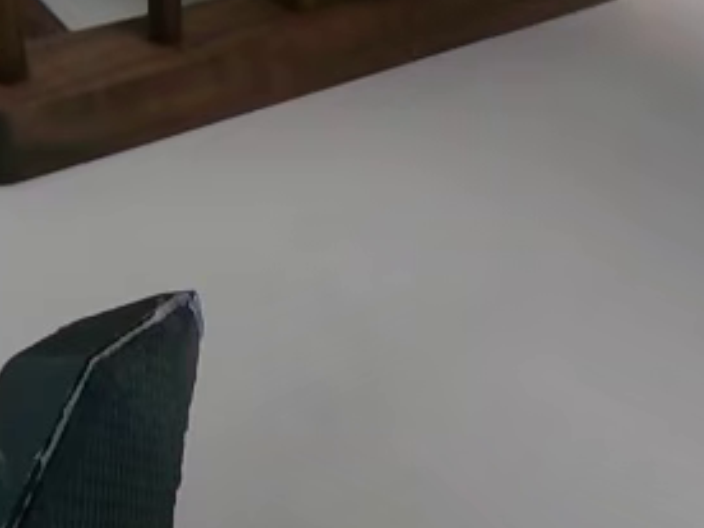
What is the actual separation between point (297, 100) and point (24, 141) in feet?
0.230

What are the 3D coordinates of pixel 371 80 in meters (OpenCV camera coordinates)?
(0.005, -0.049, 0.270)

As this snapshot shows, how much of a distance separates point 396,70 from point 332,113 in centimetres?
2.9

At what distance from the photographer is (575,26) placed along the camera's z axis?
30.1cm

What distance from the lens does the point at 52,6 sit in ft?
0.915

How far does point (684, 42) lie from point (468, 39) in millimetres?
68

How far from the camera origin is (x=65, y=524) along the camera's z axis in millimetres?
69

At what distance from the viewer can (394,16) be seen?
0.883 ft

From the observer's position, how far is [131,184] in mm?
228

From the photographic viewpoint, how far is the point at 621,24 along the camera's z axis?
0.992 ft

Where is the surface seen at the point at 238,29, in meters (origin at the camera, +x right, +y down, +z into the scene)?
(-0.028, -0.058, 0.248)

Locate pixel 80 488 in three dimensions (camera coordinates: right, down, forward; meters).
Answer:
(-0.019, 0.016, 0.072)

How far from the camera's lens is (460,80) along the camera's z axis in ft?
0.896

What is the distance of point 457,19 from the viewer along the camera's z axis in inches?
11.10

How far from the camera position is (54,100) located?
223 millimetres
